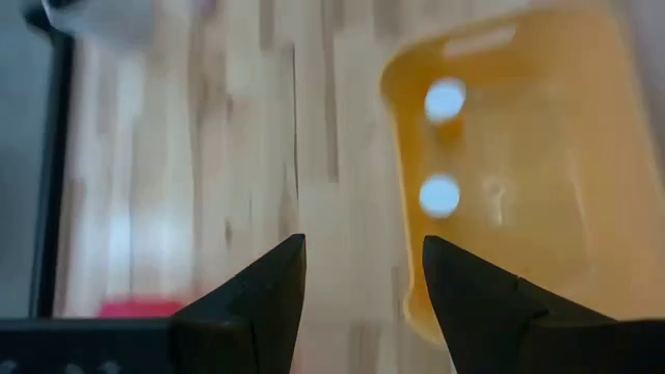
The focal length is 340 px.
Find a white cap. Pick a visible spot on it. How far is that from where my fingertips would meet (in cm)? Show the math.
Where the fingertips would meet: at (366, 248), depth ≈ 11.0 cm
White cap: at (440, 190), depth ≈ 22.6 cm
Forward = object depth − fingertip depth = 22.6 − 11.0 = 11.6 cm
Right of the fingertips ≈ 6.0 cm
Down from the fingertips ≈ -1.9 cm
Straight-line distance = √(forward² + right² + down²) = √(11.6² + 6.0² + (-1.9)²) = 13.2 cm
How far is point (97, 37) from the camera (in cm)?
41.8
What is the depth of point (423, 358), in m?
0.275
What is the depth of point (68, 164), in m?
0.461
